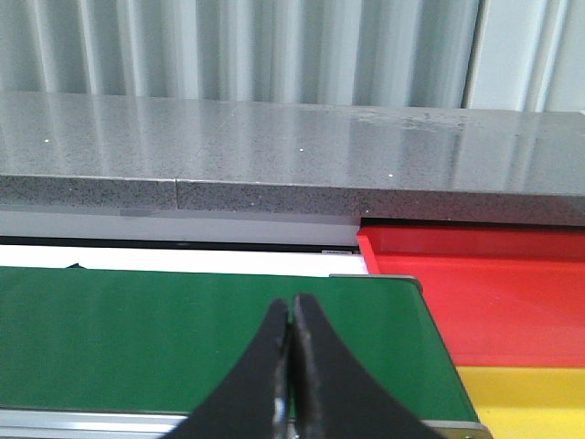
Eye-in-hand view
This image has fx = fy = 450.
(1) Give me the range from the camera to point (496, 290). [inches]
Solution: The depth is 19.4 in.
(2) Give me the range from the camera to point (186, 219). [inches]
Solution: The depth is 22.4 in.
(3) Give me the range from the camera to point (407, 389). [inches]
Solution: The depth is 10.7 in.
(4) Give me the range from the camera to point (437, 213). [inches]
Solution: The depth is 20.9 in.
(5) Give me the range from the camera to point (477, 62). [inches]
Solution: The depth is 38.2 in.
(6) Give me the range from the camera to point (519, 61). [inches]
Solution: The depth is 38.0 in.
